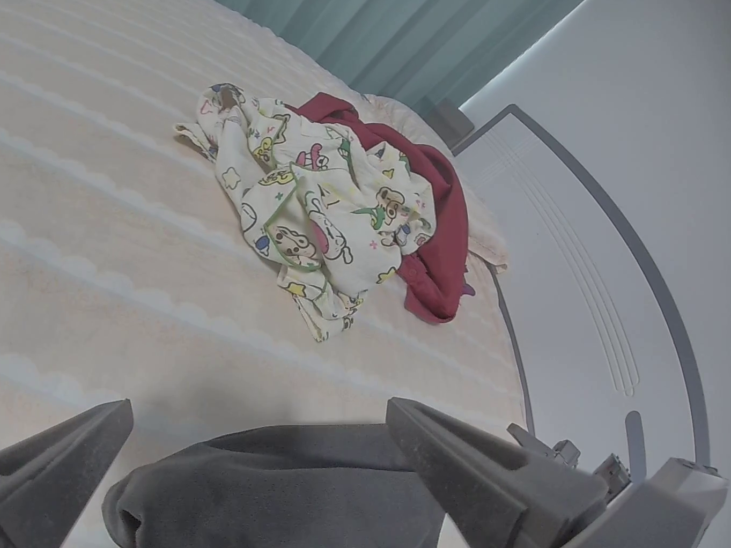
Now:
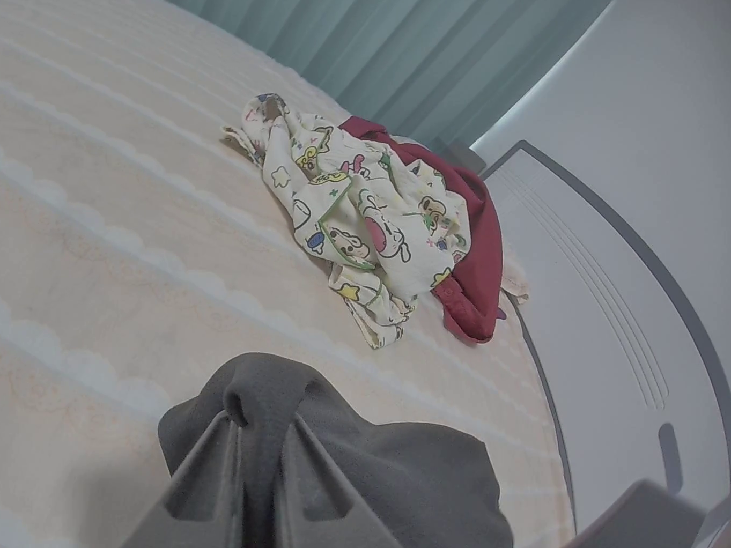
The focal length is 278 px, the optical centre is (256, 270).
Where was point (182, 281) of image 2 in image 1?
[132, 300]
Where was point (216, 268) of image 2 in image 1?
[163, 283]
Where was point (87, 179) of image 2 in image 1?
[42, 210]
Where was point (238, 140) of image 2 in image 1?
[191, 138]
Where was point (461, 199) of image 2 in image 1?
[426, 183]
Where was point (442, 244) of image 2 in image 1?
[402, 231]
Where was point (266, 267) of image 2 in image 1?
[213, 275]
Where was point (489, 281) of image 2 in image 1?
[452, 265]
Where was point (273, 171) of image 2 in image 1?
[223, 172]
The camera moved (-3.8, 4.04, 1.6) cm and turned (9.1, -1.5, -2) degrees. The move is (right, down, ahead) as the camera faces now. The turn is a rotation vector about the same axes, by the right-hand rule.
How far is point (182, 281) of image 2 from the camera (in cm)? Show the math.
Match in image 1: (132, 300)
Lens distortion: small
Corrected for the turn = (132, 300) rotated by (-9.1, 1.5, 2) degrees = (135, 341)
Shift in y = 341 − 281 = 60 px
Pixels from centre = 341 − 270 = 71 px
Depth = (focal length × move down − pixels from centre × move ahead) ÷ shift = (278 × 4.04 − 71 × 1.6) ÷ 60 = (1123.12 − 113.6) ÷ 60 = 1009.52 ÷ 60 = 16.8 cm
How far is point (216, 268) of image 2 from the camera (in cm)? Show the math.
Match in image 1: (163, 283)
Lens distortion: small
Corrected for the turn = (163, 283) rotated by (-9.1, 1.5, 2) degrees = (168, 324)
Shift in y = 324 − 268 = 56 px
Pixels from centre = 324 − 270 = 54 px
Depth = (focal length × move down − pixels from centre × move ahead) ÷ shift = (278 × 4.04 − 54 × 1.6) ÷ 56 = (1123.12 − 86.4) ÷ 56 = 1036.72 ÷ 56 = 18.5 cm
